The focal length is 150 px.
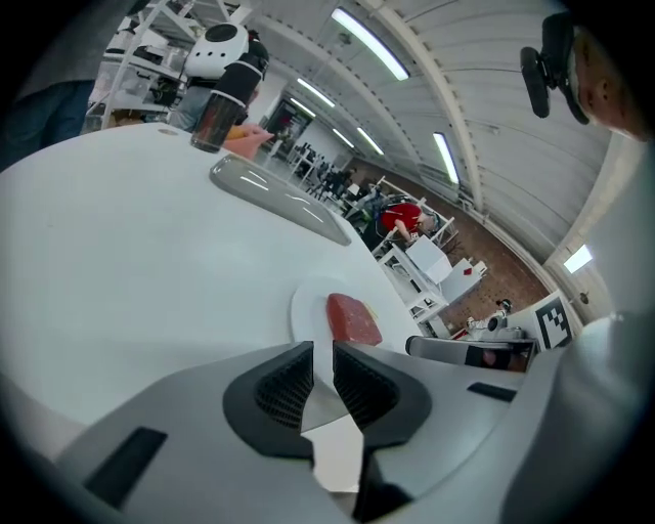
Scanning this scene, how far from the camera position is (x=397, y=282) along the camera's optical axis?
133.5 cm

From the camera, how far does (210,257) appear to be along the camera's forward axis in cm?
12.7

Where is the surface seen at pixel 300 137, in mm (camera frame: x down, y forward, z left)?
(-4535, 4685, 912)

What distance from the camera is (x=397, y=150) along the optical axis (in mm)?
3880

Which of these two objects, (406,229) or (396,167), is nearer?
(406,229)

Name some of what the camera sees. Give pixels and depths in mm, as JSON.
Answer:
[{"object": "meat", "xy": [352, 319], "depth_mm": 156}]

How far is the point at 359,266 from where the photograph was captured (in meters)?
0.369

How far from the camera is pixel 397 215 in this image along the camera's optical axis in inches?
62.55

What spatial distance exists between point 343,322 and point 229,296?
10.8 centimetres

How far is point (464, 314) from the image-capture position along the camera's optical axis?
250.5 centimetres

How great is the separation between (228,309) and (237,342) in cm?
2.7

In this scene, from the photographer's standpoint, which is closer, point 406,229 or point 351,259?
point 351,259

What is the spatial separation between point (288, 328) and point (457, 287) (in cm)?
338.4

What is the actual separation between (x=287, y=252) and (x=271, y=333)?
0.398ft

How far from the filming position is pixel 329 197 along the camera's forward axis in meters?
3.618

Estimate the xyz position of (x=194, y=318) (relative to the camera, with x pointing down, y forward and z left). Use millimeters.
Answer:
(39, 86, 91)

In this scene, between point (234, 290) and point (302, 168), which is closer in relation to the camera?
point (234, 290)

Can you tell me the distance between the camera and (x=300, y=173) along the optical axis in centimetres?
520.6
